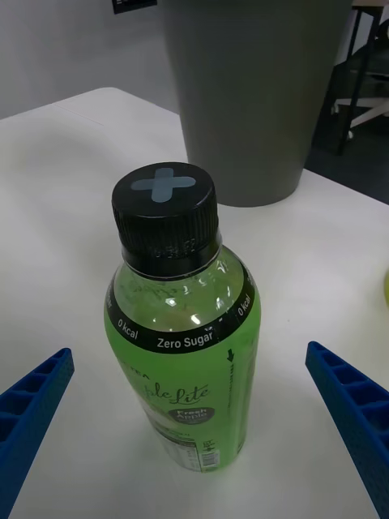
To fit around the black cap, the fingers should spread 2.8 centimeters.
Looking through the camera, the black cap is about 8.1 centimeters away.
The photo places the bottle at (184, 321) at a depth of 10.1 centimeters.
